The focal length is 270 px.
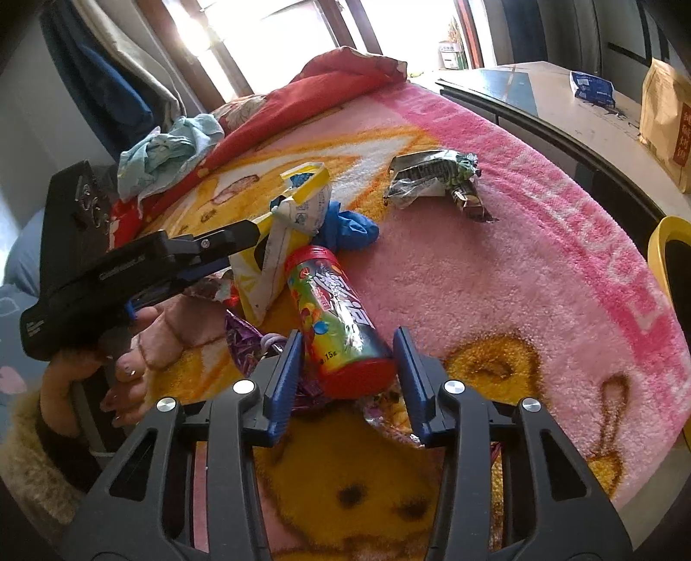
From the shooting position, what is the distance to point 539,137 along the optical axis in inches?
17.90

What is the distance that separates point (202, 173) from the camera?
0.414 meters

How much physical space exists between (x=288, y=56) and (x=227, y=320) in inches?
63.08

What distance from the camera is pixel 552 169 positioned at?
159 mm

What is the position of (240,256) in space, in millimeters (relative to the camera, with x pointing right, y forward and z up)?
(-69, 165, 12)

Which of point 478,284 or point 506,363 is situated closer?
point 506,363

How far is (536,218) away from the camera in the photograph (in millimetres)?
144

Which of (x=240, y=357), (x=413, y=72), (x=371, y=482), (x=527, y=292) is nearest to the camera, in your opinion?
(x=371, y=482)

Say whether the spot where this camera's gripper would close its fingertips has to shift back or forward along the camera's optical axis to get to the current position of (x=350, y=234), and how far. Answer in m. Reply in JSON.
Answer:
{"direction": "forward", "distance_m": 0.042}

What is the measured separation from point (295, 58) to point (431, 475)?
5.608 feet

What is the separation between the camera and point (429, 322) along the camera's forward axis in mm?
134

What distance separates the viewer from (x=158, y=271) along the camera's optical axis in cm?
10.3

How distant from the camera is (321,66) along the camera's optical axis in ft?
1.379

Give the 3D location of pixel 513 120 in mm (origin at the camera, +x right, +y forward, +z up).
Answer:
(441, 510, 406)

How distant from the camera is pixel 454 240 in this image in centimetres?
15.8

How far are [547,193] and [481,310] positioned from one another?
11.6cm

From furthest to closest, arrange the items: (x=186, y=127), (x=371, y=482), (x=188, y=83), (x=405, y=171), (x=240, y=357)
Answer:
(x=188, y=83) → (x=186, y=127) → (x=405, y=171) → (x=240, y=357) → (x=371, y=482)

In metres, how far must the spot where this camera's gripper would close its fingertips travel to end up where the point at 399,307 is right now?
0.038

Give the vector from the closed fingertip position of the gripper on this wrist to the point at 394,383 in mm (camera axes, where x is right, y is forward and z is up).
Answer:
(22, -11, -15)

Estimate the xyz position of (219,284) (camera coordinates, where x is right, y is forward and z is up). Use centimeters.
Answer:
(-10.1, 19.7, -0.8)

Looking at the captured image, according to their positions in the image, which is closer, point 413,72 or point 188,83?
point 188,83

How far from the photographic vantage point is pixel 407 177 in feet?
0.595

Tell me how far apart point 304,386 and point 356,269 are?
8.1 cm

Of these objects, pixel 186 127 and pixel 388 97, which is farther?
pixel 186 127

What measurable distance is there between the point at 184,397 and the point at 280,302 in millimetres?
109

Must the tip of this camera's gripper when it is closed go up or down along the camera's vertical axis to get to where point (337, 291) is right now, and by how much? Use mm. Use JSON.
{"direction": "up", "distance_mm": 29}

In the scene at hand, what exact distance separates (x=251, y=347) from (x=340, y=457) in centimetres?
7.8
